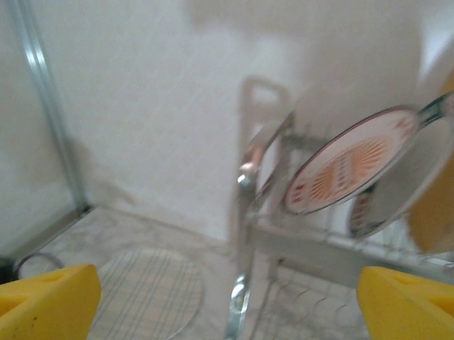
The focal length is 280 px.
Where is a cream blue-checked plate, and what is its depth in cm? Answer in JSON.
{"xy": [152, 286], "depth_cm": 61.0}
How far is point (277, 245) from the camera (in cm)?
25.6
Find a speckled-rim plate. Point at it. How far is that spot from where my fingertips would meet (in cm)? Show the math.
Where the fingertips would meet: pixel (228, 279), depth: about 9.3 cm
Speckled-rim plate: pixel (345, 166), depth: about 33.3 cm
Ahead = object depth - fingertip depth = 33.3 - 9.3 = 24.0 cm
Right of the fingertips: about 14.2 cm
Down from the fingertips: about -4.3 cm
Total distance = sqrt(ahead^2 + right^2 + down^2) = sqrt(24.0^2 + 14.2^2 + (-4.3)^2) = 28.2 cm
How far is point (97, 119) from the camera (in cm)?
72.4
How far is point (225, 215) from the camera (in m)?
0.703
